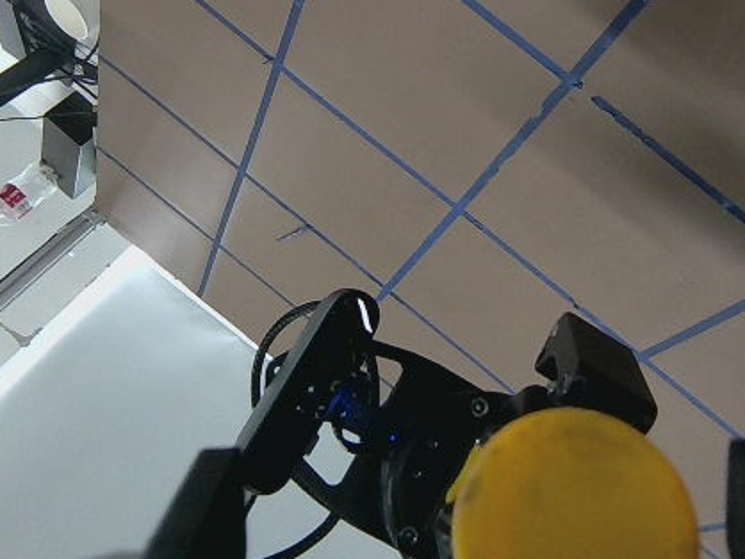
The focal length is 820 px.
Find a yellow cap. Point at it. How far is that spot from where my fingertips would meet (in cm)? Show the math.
Where the fingertips would meet: at (481, 471), depth: about 16.0 cm
Yellow cap: at (571, 506), depth: about 13.6 cm
Ahead = object depth - fingertip depth = 13.6 - 16.0 = -2.4 cm
Right of the fingertips: about 1.3 cm
Down from the fingertips: about -0.3 cm
Distance = sqrt(ahead^2 + right^2 + down^2) = sqrt((-2.4)^2 + 1.3^2 + (-0.3)^2) = 2.7 cm
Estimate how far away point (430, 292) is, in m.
0.986
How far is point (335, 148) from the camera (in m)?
0.896
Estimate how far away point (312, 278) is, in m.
1.144
